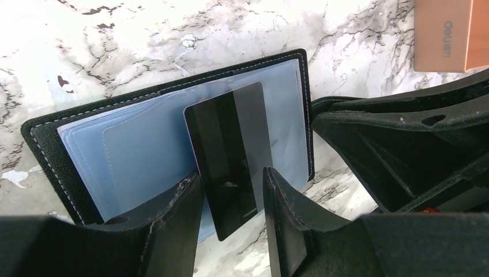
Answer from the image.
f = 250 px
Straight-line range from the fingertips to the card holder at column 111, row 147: 7 cm.
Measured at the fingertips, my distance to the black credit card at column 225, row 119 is 3 cm.
